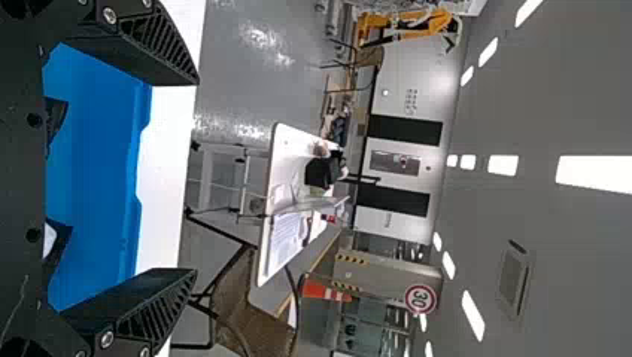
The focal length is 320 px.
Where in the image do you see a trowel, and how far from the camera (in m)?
No trowel in view, so I can't say.
